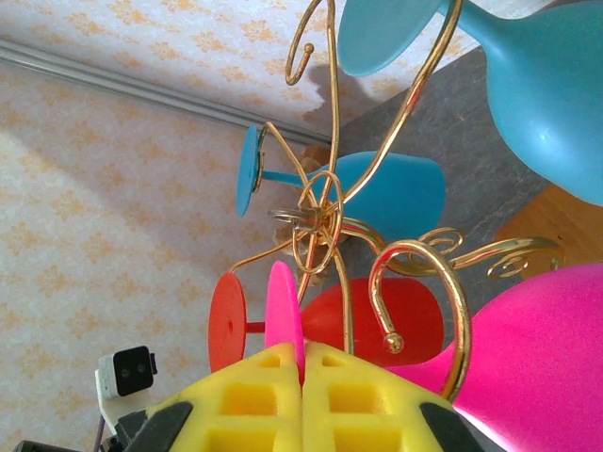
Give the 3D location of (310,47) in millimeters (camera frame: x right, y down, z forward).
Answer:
(3, -102, 214)

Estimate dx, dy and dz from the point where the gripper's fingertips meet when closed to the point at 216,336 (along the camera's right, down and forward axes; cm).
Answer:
(-6.5, 4.7, 17.1)

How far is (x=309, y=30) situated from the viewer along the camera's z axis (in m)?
0.551

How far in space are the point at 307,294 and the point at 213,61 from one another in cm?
54.7

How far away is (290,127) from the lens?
2.904 ft

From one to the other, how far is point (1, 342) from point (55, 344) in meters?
0.079

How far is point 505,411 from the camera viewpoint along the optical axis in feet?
0.363

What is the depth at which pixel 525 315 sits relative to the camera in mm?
119

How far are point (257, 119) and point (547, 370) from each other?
0.815 meters

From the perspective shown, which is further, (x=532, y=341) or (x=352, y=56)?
(x=352, y=56)

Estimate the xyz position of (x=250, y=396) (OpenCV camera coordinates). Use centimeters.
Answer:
(-1.1, 3.4, 7.2)

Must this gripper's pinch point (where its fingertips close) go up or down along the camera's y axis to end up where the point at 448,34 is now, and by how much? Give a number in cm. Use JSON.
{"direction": "up", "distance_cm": 9.2}

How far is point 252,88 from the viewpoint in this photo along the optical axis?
0.738 metres

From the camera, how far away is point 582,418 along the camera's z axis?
103 millimetres

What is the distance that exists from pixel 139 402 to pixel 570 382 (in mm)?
364

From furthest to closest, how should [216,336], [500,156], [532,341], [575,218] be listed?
1. [500,156]
2. [575,218]
3. [216,336]
4. [532,341]

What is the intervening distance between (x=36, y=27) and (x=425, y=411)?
0.809 metres

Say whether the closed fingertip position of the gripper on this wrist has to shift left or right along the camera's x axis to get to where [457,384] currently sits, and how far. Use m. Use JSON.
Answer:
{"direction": "right", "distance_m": 0.035}

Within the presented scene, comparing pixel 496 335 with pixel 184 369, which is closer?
pixel 496 335

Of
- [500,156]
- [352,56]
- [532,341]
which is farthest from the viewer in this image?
[500,156]

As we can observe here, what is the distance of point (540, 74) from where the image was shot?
147 millimetres

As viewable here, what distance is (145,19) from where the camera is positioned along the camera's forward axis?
560 millimetres

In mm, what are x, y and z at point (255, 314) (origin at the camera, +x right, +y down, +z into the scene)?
(-113, 208, 840)

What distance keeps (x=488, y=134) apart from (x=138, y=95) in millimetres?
655

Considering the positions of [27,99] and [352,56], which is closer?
[352,56]

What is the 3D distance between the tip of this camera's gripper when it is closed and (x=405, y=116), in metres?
0.089

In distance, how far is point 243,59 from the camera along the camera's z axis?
0.641m
